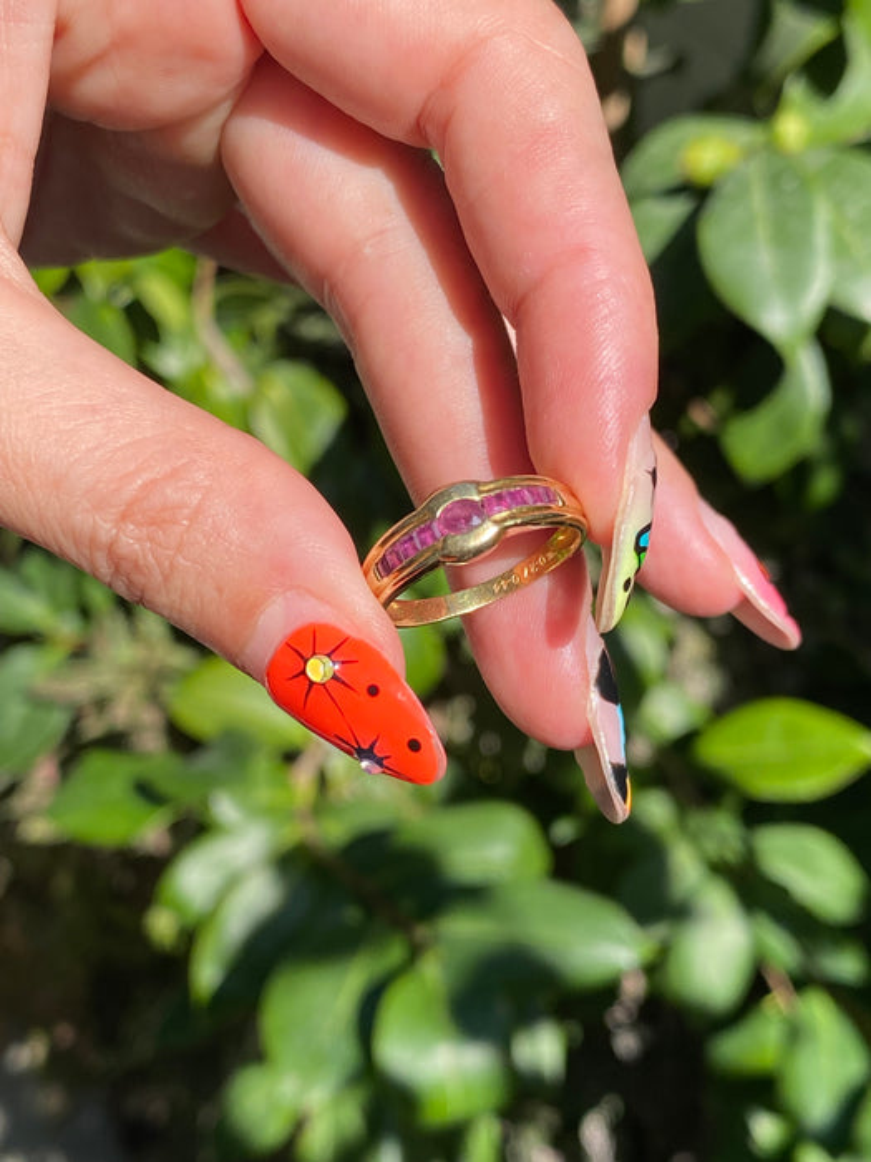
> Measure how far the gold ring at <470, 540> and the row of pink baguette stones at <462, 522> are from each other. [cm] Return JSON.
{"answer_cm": 0.2}
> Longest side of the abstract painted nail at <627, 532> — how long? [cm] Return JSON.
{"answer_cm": 2.1}
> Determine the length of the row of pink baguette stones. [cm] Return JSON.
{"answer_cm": 1.7}
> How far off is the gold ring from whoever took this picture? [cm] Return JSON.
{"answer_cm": 17.2}
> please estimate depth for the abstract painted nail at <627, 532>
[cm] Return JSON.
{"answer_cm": 18.1}
